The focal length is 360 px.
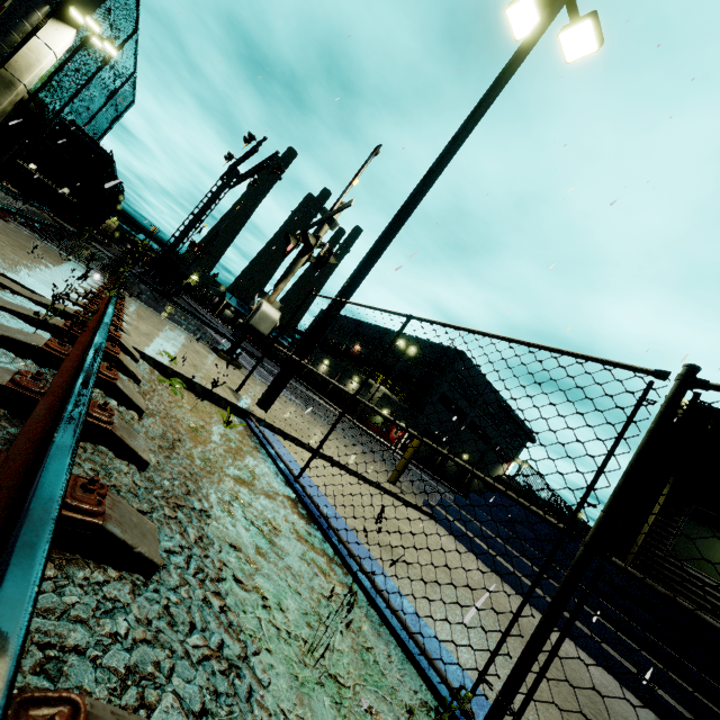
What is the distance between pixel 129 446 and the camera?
1841 millimetres

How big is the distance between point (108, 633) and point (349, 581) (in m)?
1.81

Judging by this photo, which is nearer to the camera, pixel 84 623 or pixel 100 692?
pixel 100 692

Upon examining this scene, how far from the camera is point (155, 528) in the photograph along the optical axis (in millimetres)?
1438

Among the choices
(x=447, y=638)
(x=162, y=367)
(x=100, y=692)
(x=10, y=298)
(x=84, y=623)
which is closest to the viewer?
(x=100, y=692)

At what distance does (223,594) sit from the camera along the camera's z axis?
1538 millimetres

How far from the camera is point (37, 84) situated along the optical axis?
2150 cm

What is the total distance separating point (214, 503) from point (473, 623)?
2.57 meters

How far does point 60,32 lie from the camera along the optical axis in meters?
20.0

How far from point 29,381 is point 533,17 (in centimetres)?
1073

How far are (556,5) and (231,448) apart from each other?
9.63 metres

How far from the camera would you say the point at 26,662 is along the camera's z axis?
79cm

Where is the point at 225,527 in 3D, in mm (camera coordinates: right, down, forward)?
(-776, 964, 2078)

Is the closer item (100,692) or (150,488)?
(100,692)

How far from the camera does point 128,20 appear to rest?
25641 mm

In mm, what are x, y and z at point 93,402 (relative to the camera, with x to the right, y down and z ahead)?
(-1370, 217, 1854)

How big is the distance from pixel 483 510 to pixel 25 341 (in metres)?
9.04

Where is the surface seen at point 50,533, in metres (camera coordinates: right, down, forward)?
(-0.65, 0.36, 0.75)

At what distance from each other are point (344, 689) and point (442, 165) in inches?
275

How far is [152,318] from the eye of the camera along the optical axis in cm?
722

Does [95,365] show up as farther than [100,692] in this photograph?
Yes

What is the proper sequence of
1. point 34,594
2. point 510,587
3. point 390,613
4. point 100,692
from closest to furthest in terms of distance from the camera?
point 34,594 → point 100,692 → point 390,613 → point 510,587

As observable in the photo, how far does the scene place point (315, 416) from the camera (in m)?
11.0
